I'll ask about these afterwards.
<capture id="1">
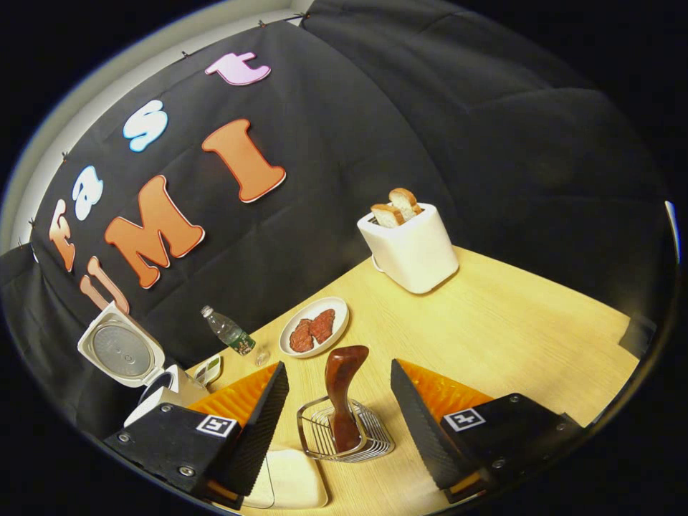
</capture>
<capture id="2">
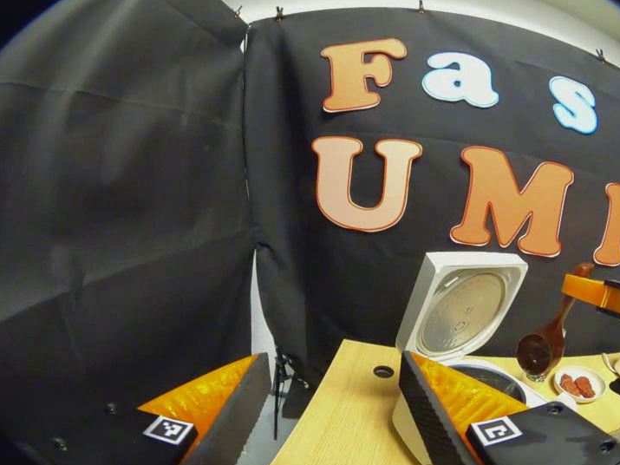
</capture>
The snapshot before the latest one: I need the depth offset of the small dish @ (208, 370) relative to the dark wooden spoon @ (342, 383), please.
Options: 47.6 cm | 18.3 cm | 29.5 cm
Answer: 47.6 cm
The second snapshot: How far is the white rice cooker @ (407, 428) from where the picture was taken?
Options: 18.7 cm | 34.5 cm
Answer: 34.5 cm
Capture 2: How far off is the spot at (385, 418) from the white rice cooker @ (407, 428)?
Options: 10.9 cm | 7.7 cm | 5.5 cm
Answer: 10.9 cm
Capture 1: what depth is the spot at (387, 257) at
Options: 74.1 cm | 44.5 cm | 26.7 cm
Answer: 44.5 cm
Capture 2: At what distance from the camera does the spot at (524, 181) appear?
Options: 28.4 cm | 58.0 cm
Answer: 58.0 cm
